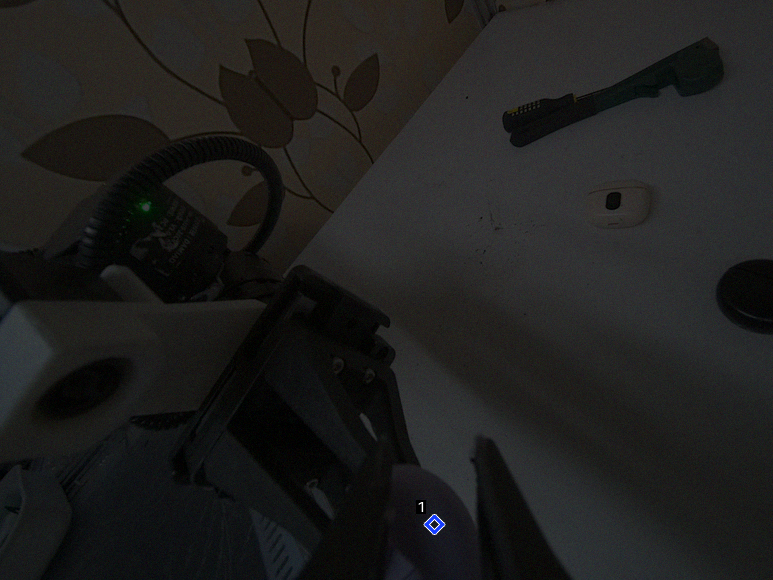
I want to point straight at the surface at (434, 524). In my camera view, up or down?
down
